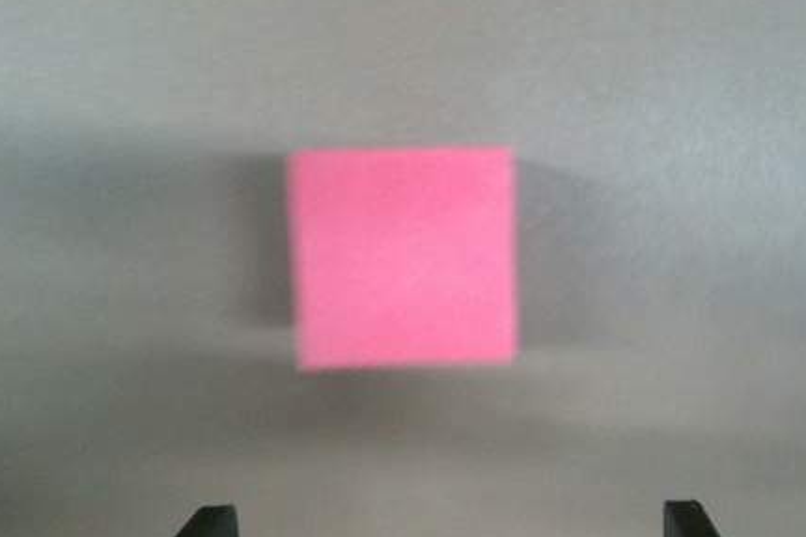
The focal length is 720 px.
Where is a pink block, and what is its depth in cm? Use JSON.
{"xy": [403, 235], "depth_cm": 19.8}
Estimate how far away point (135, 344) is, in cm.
25.0
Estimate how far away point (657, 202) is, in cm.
26.1
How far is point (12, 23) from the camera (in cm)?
23.6
